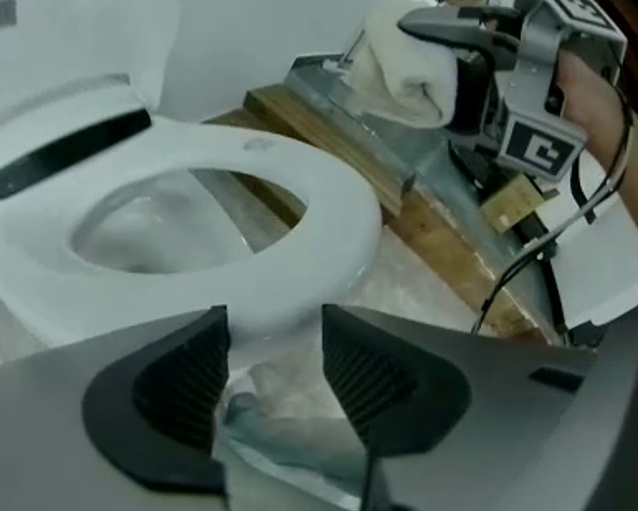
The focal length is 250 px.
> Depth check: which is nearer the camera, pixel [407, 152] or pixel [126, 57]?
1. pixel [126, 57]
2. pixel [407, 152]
1
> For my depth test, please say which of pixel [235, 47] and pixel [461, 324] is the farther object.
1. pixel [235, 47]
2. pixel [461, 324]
2
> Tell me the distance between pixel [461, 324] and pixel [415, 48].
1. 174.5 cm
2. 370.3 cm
1
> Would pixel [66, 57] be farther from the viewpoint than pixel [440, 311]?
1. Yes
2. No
2
